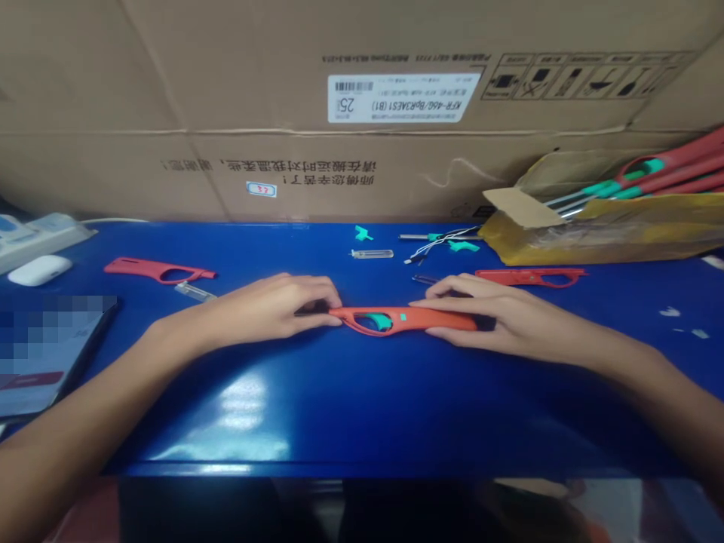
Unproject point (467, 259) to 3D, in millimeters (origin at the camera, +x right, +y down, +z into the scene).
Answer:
(150, -22, 383)

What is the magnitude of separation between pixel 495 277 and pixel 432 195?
0.179m

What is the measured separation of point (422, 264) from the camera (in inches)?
14.24

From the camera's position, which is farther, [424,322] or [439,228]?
[439,228]

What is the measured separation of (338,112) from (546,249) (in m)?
0.335

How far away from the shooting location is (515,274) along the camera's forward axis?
36.6 cm

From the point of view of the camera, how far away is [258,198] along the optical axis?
0.358 meters

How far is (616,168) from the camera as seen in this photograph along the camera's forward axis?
37.9cm

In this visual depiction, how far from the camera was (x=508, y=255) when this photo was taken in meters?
0.377

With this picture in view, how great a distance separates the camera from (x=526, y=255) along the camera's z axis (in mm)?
359

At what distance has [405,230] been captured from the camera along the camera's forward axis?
409 mm

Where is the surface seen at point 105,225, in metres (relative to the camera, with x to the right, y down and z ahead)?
(-0.444, -0.105, 0.357)

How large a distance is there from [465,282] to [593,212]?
16.3 centimetres

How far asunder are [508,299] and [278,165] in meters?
0.333

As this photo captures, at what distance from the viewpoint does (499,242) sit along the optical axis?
390 millimetres

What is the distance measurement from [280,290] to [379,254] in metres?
0.193

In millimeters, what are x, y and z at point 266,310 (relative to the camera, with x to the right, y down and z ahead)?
(-80, 43, 192)

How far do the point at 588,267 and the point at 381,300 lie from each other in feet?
0.981

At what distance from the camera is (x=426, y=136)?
0.298m
